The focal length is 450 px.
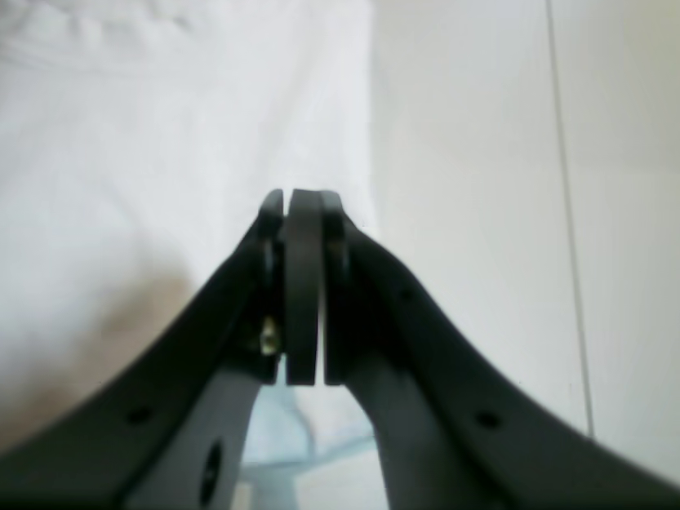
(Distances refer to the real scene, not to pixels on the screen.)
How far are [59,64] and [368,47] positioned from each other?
166 mm

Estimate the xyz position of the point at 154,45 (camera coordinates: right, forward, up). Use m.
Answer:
(-0.099, 0.233, 0.112)

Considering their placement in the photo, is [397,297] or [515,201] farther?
[515,201]

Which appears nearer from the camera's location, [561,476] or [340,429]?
[561,476]

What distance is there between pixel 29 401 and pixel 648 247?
31.1 centimetres

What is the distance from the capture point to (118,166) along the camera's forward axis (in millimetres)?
206

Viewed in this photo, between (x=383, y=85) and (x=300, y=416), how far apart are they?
0.596ft

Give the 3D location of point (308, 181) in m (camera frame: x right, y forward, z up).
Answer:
(-0.016, 0.225, 0.037)

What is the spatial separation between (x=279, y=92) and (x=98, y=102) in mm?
91

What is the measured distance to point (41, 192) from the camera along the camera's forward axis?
0.636 ft

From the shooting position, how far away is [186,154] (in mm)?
215

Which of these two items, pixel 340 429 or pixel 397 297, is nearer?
pixel 397 297

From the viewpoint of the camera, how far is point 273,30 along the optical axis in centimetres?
25.2

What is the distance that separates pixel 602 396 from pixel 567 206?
10.1 centimetres

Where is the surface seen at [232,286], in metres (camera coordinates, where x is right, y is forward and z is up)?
(-0.020, 0.083, -0.006)

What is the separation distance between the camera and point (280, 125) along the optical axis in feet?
0.76

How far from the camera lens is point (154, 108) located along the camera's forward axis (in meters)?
0.22

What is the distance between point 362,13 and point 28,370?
255 millimetres

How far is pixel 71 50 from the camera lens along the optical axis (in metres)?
0.22

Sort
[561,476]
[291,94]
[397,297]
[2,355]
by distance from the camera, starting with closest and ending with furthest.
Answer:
[561,476] → [397,297] → [2,355] → [291,94]

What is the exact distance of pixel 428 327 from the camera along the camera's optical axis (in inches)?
2.91

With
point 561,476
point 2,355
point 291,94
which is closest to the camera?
point 561,476

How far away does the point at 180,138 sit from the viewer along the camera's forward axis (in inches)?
8.56
